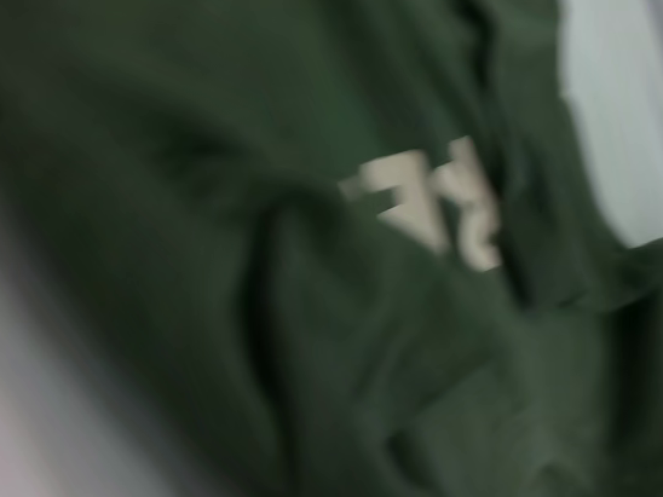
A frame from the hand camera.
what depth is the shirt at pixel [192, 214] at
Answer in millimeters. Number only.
180

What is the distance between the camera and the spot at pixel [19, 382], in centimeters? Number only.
15.5

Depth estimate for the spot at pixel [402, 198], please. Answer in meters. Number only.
0.288

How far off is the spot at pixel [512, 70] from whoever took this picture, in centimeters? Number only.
37.8

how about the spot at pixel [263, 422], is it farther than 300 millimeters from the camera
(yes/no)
no

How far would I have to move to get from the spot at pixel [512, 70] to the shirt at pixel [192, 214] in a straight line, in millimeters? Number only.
248

